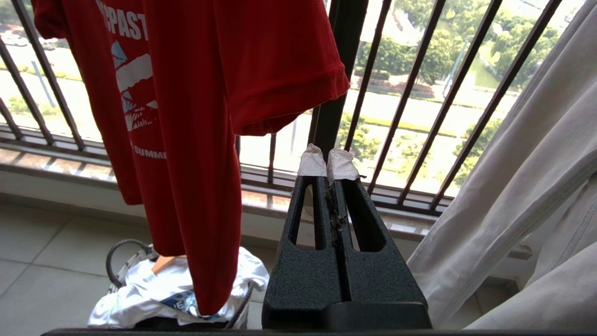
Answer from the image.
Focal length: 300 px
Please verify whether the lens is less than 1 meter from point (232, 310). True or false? true
